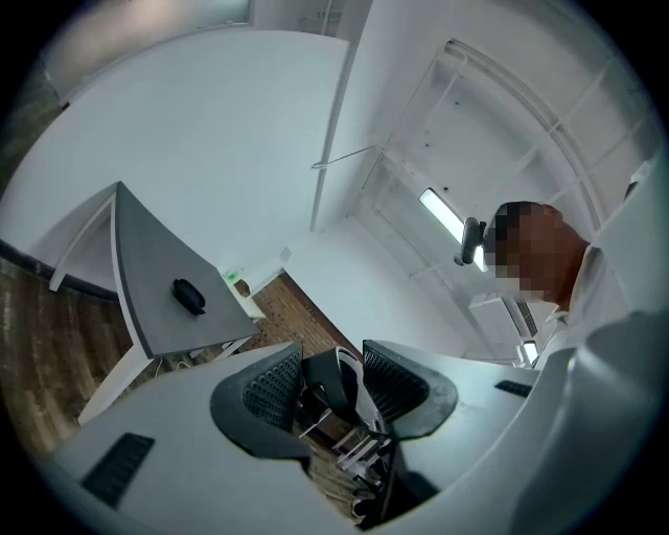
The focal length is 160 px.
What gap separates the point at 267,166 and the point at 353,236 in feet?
6.759

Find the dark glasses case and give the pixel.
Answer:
(189, 296)

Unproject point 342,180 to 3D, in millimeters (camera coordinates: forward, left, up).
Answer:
(1841, -118, 1096)

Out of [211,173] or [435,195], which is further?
[435,195]

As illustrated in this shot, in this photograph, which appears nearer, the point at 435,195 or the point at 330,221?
the point at 435,195

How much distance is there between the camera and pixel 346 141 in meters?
1.258

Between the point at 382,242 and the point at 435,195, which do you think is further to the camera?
the point at 382,242

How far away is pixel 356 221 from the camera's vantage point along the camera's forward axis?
9.774 ft

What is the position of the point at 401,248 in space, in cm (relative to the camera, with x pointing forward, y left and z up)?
(264.6, -121.3, 33.7)

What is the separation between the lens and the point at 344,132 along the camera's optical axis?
44.27 inches

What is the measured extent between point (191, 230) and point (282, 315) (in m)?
1.801

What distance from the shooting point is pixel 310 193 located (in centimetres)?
171.8

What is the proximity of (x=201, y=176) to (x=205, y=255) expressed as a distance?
2.507ft

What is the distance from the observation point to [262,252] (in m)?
1.964

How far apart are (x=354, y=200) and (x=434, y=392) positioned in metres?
2.874

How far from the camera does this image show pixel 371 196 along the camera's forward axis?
251.6 cm

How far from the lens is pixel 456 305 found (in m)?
2.420

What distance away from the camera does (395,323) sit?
8.252 feet

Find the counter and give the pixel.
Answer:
(147, 262)
